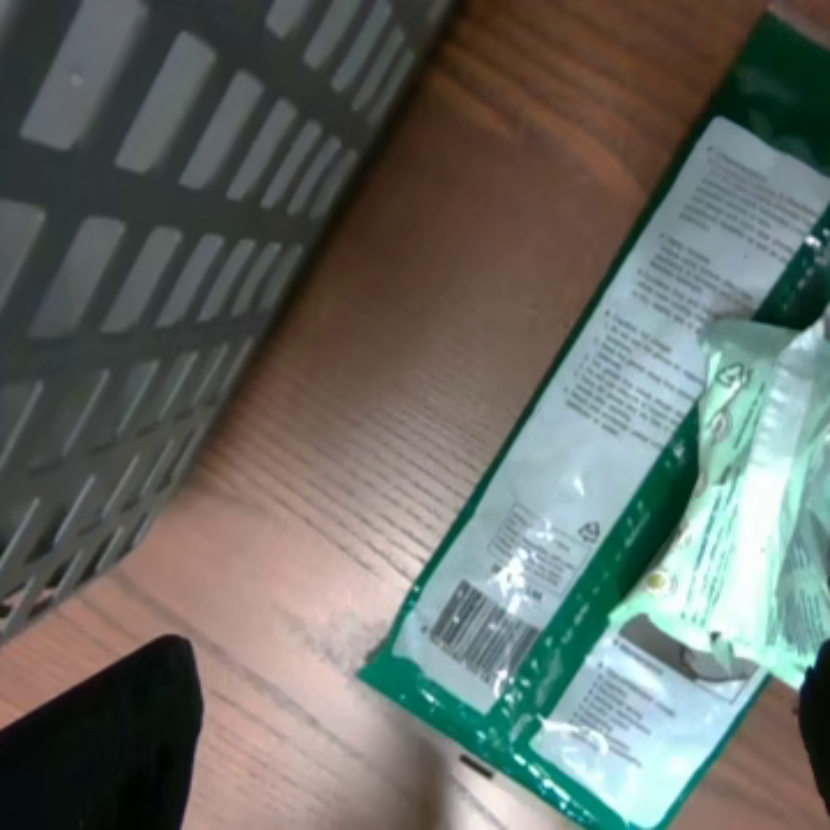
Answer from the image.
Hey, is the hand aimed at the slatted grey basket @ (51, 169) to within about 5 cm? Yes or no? no
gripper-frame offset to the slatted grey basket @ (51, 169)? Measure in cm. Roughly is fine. The hand-frame displacement from the fingertips to the slatted grey basket @ (51, 169) is 7 cm left, 6 cm up and 5 cm forward.
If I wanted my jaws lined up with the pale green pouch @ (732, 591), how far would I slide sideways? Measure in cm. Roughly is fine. 8 cm right to line up with the pale green pouch @ (732, 591).
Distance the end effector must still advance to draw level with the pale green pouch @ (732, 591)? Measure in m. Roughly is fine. I'd say 0.12 m.
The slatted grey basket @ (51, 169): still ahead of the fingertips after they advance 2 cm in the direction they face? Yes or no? yes
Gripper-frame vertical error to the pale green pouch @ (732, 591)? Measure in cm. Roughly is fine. For the arm to point straight at the pale green pouch @ (732, 591), its up/down shift in the gripper's frame is 9 cm down.
